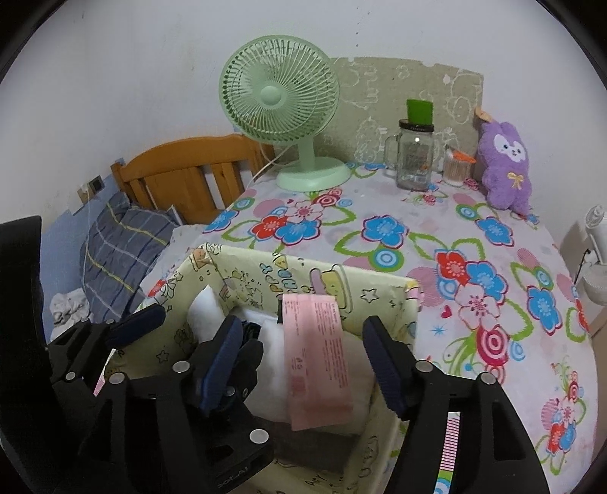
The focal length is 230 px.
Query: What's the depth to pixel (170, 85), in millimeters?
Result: 536
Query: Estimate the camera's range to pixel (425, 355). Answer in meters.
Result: 0.198
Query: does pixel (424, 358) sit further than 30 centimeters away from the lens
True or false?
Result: false
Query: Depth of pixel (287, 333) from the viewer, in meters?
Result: 0.150
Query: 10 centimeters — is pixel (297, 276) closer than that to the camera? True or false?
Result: false
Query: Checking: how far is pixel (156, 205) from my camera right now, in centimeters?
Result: 95.7
